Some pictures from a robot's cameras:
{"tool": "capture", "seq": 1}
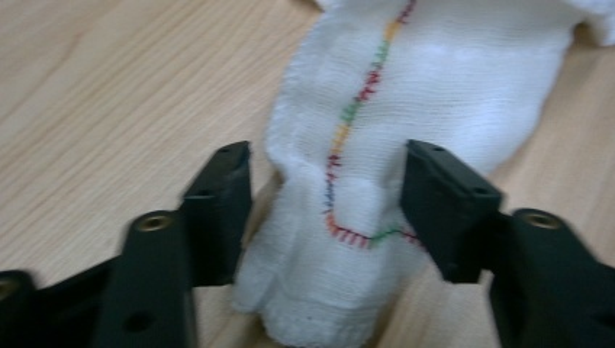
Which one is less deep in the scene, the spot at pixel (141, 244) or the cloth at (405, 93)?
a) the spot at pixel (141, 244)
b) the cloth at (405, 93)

a

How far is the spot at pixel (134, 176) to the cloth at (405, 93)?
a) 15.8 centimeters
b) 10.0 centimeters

b

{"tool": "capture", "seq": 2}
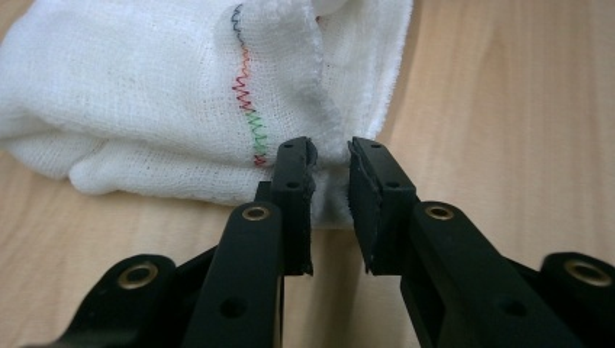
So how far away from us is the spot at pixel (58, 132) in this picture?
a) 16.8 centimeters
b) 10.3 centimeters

b

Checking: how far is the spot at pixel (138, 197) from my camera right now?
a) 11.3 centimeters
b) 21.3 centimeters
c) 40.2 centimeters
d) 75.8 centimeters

a

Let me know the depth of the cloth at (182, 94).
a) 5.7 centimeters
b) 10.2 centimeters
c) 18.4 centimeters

b

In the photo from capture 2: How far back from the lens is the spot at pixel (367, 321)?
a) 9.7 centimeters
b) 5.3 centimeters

a

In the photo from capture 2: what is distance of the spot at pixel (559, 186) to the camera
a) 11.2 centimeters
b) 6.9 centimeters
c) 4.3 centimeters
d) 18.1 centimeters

a

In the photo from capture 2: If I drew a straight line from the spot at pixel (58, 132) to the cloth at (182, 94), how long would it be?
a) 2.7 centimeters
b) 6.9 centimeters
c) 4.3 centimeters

c

